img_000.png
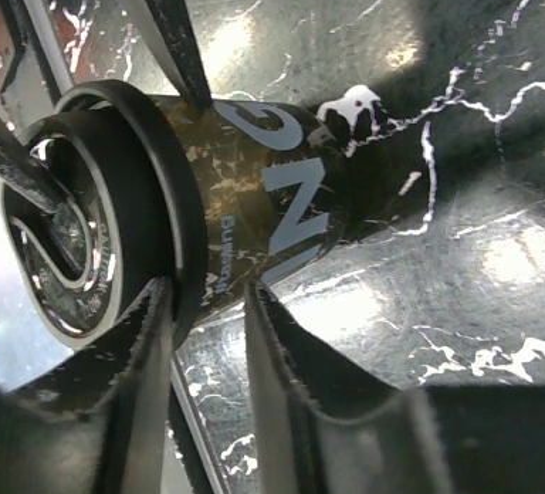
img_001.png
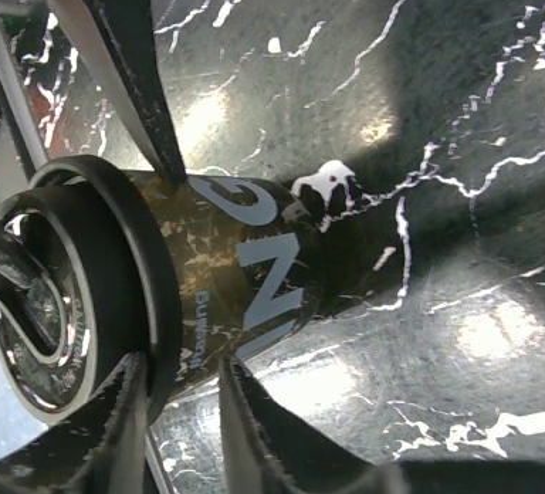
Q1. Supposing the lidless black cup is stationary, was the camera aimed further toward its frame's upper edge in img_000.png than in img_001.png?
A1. No

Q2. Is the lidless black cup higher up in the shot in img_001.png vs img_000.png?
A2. No

